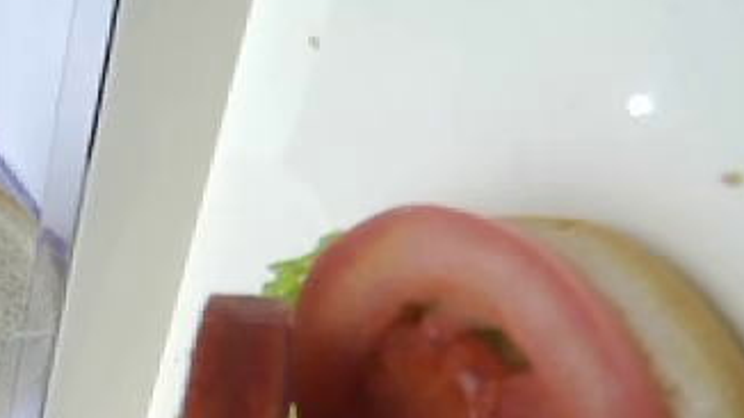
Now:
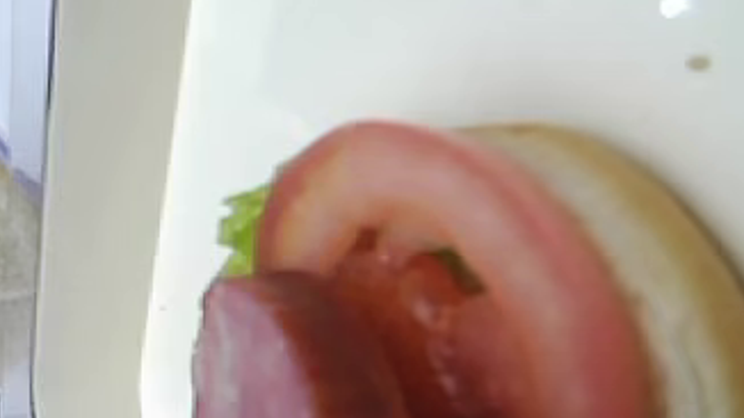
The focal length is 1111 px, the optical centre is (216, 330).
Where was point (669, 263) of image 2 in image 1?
[702, 359]
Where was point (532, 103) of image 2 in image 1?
[571, 200]
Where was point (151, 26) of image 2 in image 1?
[195, 90]
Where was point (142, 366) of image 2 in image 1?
[148, 412]
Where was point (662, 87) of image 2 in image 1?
[699, 198]
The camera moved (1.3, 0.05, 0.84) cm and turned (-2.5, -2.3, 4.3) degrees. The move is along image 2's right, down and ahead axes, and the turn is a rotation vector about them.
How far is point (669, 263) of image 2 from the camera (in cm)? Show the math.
In image 1: (702, 359)
Lens distortion: small
Without the rotation = (702, 359) rotated by (2.5, 2.3, -4.3) degrees = (755, 272)
Parallax in x = 755 − 669 = 86 px
Pixels from centre = 755 − 216 = 539 px
Depth = (focal length × move right − pixels from centre × move ahead) / parallax = (1111 × 1.3 − 539 × 0.84) / 86 = (1444.3 − 452.76) / 86 = 991.54 / 86 = 11.5 cm
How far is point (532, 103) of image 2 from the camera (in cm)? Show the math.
In image 1: (571, 200)
Lens distortion: small
Without the rotation = (571, 200) rotated by (2.5, 2.3, -4.3) degrees = (610, 120)
Parallax in x = 610 − 532 = 78 px
Pixels from centre = 610 − 216 = 394 px
Depth = (focal length × move right − pixels from centre × move ahead) / parallax = (1111 × 1.3 − 394 × 0.84) / 78 = (1444.3 − 330.96) / 78 = 1113.34 / 78 = 14.3 cm
